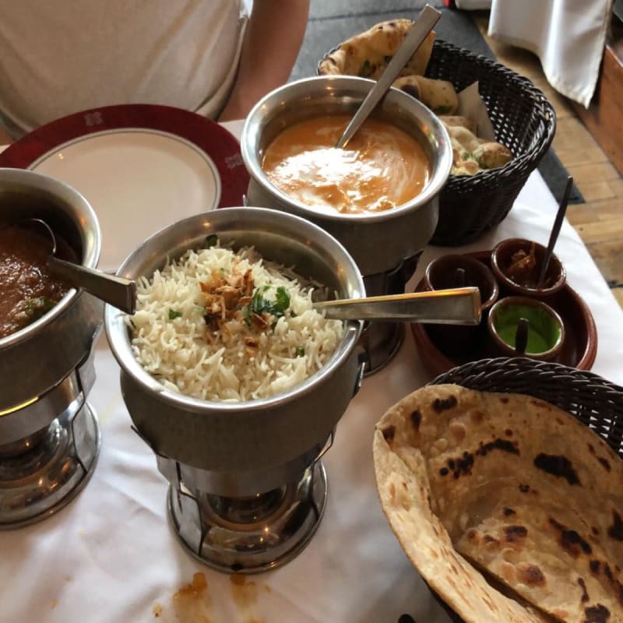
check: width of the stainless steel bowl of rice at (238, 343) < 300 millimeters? yes
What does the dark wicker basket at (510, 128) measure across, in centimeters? Just about 19.8 centimeters.
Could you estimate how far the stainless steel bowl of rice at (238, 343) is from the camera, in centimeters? Close to 58.7 centimeters.
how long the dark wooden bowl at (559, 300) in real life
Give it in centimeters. 12.9 centimeters end to end.
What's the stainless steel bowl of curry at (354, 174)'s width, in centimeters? That'd be about 15.1 centimeters.
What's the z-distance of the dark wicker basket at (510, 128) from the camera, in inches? Depth: 34.8 inches.
